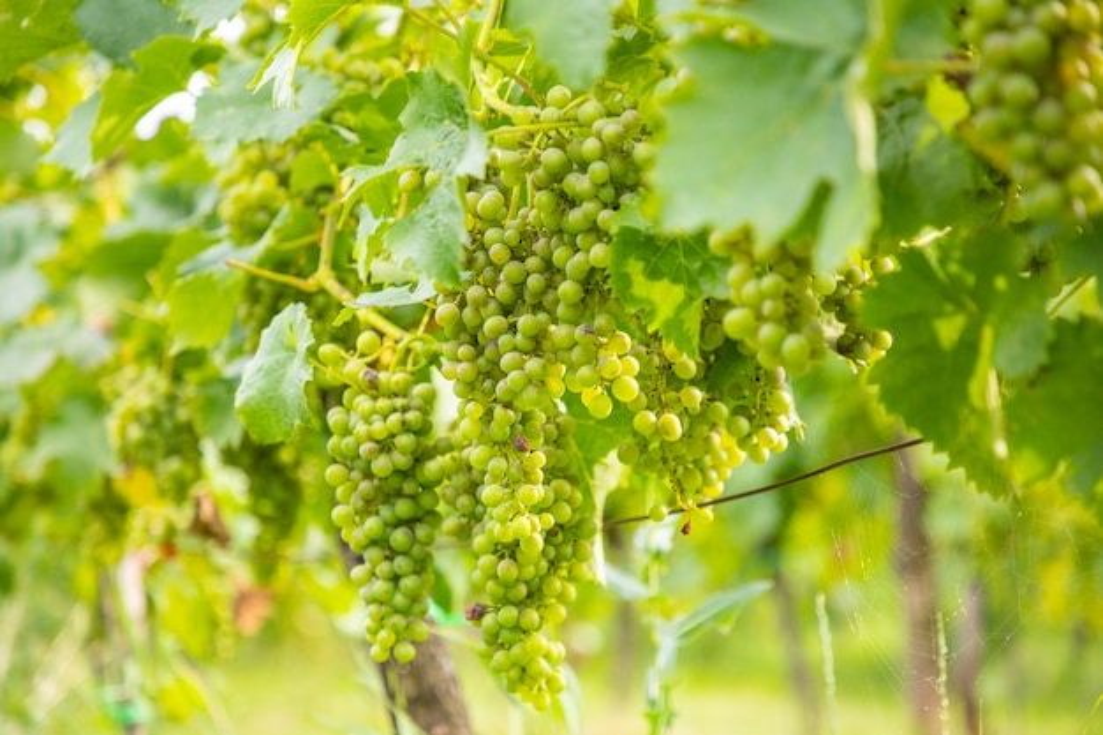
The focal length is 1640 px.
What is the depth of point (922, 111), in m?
0.699
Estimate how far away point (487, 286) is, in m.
0.819
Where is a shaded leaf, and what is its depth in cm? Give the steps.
Position in the image: (767, 147)
Opposite edges: (677, 96), (876, 210)
Size in the image = √((876 − 677)² + (210 − 96)²) = 229 px
True size ≈ 9.1 cm
Depth = focal length × true size ÷ size in the image = 1640 × 9.1 ÷ 229 = 65.2 cm
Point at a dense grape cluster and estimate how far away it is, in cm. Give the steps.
Position in the image: (564, 356)
Opposite edges: (543, 705), (580, 97)
Size in the image = √((580 − 543)² + (705 − 97)²) = 609 px
True size ≈ 30.6 cm
Depth = focal length × true size ÷ size in the image = 1640 × 30.6 ÷ 609 = 82.4 cm
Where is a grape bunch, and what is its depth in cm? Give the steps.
Position in the image: (383, 489)
Opposite edges: (369, 330), (404, 661)
Size in the image = √((404 − 369)² + (661 − 330)²) = 333 px
True size ≈ 18.8 cm
Depth = focal length × true size ÷ size in the image = 1640 × 18.8 ÷ 333 = 92.6 cm
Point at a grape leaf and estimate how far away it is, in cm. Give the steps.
Position in the image: (959, 348)
Opposite edges: (955, 238), (969, 478)
Size in the image = √((969 − 955)² + (478 − 238)²) = 240 px
True size ≈ 10.7 cm
Depth = focal length × true size ÷ size in the image = 1640 × 10.7 ÷ 240 = 73.1 cm
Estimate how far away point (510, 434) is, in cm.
83.2
